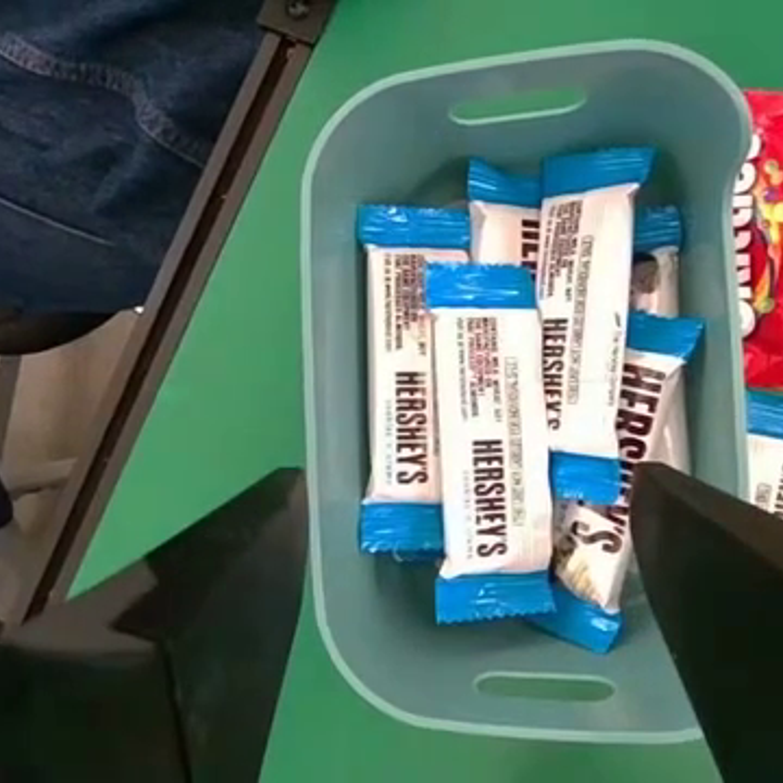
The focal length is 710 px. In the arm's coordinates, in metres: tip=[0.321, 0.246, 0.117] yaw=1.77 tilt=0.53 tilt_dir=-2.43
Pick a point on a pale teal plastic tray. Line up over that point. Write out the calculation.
Pale teal plastic tray: at (338, 199)
Where the gripper would land: (521, 491)
Offset right in the picture ≈ -0.044 m
Offset up in the picture ≈ 0.076 m
Picture right, in the arm's axes = (cos(yaw), sin(yaw)) = (cos(1.77), sin(1.77)) = (-0.198, 0.980)
Picture up, in the arm's axes = (-sin(yaw), cos(yaw)) = (-0.980, -0.198)
Move = offset right × picture right + offset up × picture up = -0.044 × (-0.198, 0.980) + 0.076 × (-0.980, -0.198) = (-0.066, -0.058) m
Goal = tip + move = (0.321, 0.246) + (-0.066, -0.058) = (0.255, 0.188) m
Length of the move = √((-0.066)² + (-0.058)²) = 0.088 m
Lined up to begin with (within 0.02 m)? 0.088 ≥ 0.02, so no
